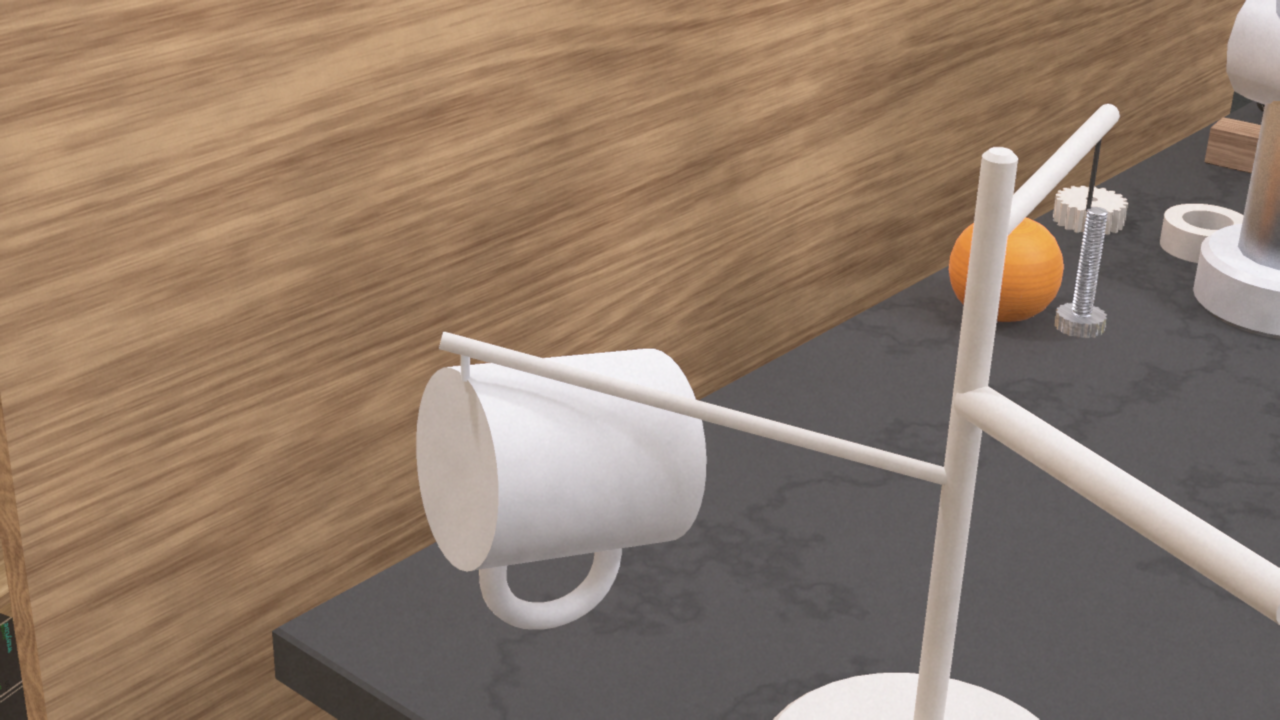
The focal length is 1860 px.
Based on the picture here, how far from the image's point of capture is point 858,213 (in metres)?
1.41

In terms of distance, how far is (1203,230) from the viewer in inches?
45.83

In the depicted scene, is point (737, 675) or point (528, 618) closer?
point (528, 618)

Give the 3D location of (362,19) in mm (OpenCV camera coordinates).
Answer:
(-144, -176, 963)

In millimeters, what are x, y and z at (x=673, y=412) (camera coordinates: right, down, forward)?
(12, 18, 647)

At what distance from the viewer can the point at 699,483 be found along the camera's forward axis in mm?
651

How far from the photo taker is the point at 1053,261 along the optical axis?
1.05 m

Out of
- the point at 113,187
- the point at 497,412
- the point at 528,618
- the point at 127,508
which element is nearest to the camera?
the point at 497,412

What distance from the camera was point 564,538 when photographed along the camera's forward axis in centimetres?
63.6

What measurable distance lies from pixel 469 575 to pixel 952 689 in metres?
0.22

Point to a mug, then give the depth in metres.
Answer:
[555, 473], 0.622 metres

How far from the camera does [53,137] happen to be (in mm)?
844

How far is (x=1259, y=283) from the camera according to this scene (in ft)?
3.49

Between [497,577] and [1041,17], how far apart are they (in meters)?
1.01

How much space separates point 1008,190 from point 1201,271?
0.56 m

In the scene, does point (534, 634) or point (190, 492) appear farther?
point (190, 492)

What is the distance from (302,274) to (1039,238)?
1.351ft

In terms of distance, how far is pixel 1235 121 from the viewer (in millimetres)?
1320
